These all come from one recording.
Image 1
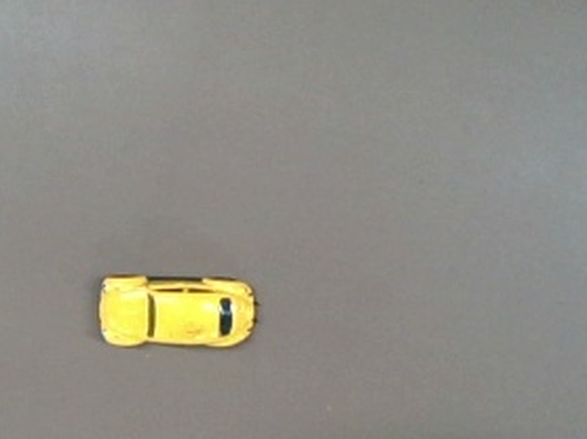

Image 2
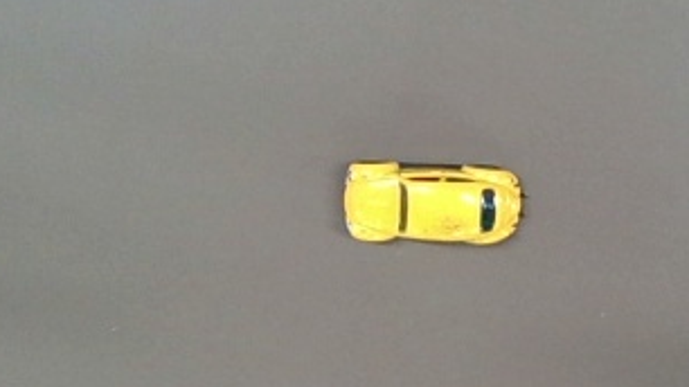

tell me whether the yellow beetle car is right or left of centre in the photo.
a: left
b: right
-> b
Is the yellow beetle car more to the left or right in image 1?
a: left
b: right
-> a
